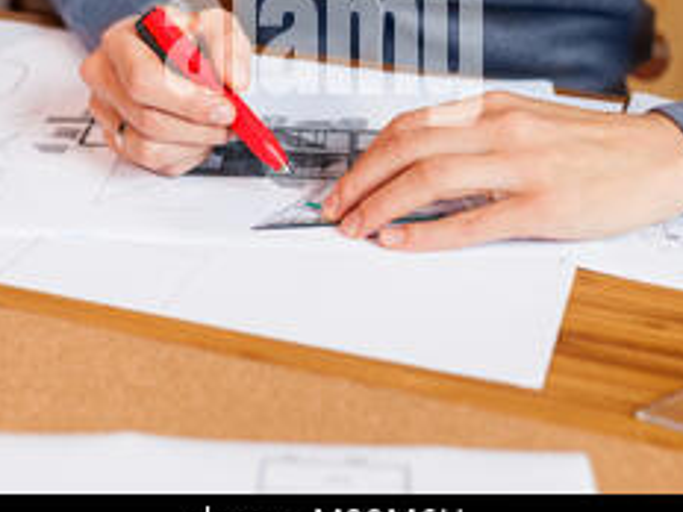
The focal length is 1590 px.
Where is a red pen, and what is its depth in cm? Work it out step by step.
Pixel: (207, 77)
Opposite edges: (145, 16), (289, 172)
Size in the image = sqrt((289 - 145)^2 + (172 - 16)^2) = 212 px
Real size ≈ 10.5 cm
Distance from the camera = focal length * real size / size in the image = 1590 * 10.5 / 212 = 78.8 cm
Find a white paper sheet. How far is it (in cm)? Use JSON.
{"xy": [116, 460], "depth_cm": 59.8}
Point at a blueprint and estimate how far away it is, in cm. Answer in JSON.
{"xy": [163, 219], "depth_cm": 74.0}
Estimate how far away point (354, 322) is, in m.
0.671
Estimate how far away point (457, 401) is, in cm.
63.1
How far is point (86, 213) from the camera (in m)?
0.743
